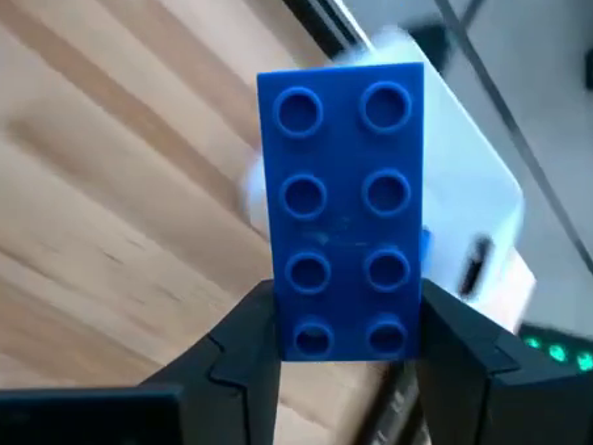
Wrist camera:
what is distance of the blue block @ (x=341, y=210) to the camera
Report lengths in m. Depth: 0.086 m.
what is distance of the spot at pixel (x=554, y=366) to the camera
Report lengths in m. Depth: 0.063 m.
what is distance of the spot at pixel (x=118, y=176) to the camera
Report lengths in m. Depth: 0.243 m.
